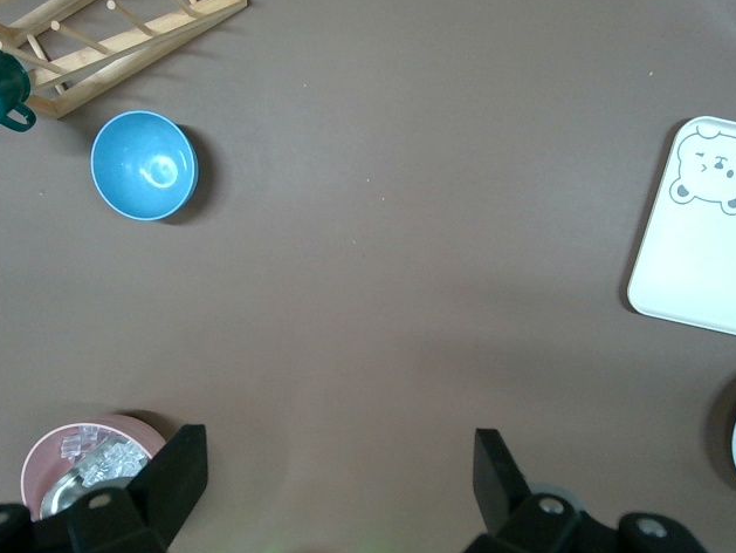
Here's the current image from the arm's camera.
| the pink bowl camera depth | 63 cm |
| the spot at <59, 224> camera distance | 64 cm |
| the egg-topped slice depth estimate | not in this picture |
| sensor-to-spot at <523, 173> distance | 61 cm |
